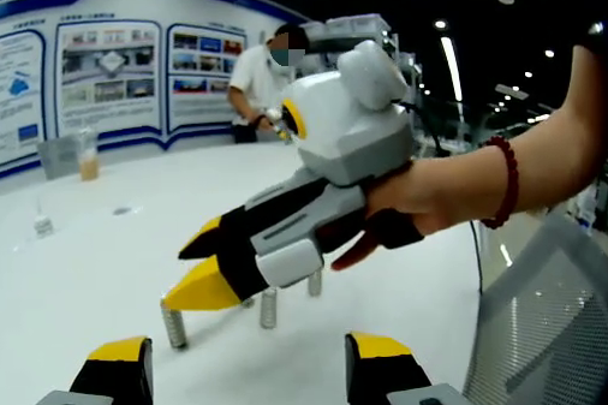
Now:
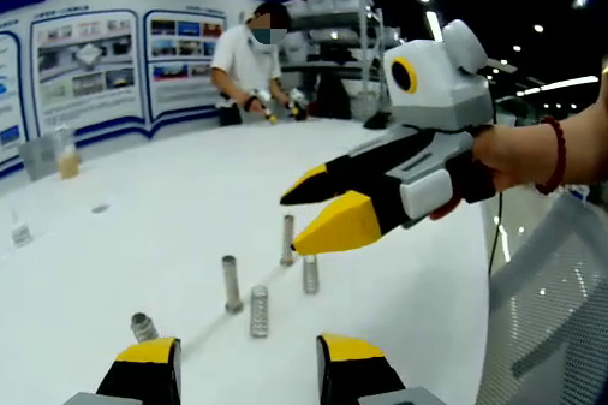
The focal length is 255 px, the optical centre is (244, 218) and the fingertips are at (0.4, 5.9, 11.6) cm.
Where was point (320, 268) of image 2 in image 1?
[323, 274]
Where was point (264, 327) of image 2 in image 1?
[272, 320]
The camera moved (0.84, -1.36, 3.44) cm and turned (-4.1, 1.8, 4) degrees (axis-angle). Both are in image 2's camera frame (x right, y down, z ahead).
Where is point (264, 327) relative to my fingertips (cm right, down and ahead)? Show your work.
Match in image 1: (272, 320)
Lens distortion: small
With the camera's turn undone = (272, 320) rotated by (4.1, -1.8, -4) degrees = (270, 297)
Parallax in y = 297 - 327 = -30 px
Pixels from centre = 297 - 218 = 79 px
Depth = (focal length * move down - pixels from centre * move ahead) / parallax = (255 * (-1.36) - 79 * 3.44) / (-30) = (-346.8 - 271.76) / (-30) = -618.56 / (-30) = 20.6 cm
Right of the camera ~ 1.7 cm
Down from the camera ~ 9.3 cm
From the fingertips = (right, down, depth) - fingertips = (1.7, 9.3, 20.6) - (0.4, 5.9, 11.6) = (1.3, 3.4, 9.0) cm
Would closing now pinch that exact spot? no
